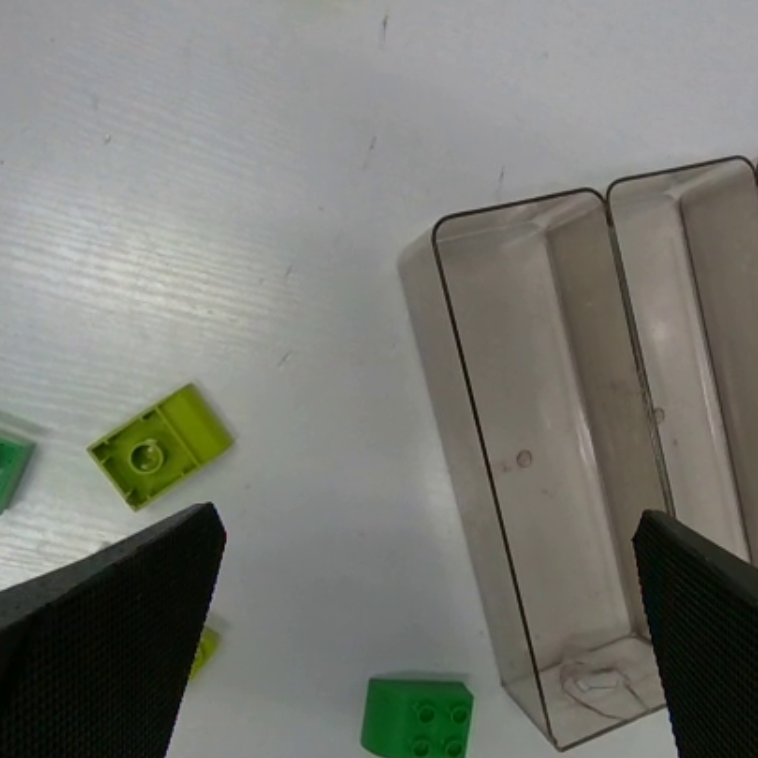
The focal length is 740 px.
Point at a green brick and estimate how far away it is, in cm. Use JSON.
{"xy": [171, 440], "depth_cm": 29.9}
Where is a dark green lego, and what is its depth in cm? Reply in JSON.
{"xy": [416, 717], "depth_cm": 33.1}
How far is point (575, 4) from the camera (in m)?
0.36
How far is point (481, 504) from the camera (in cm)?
35.2
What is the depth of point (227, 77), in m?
0.31
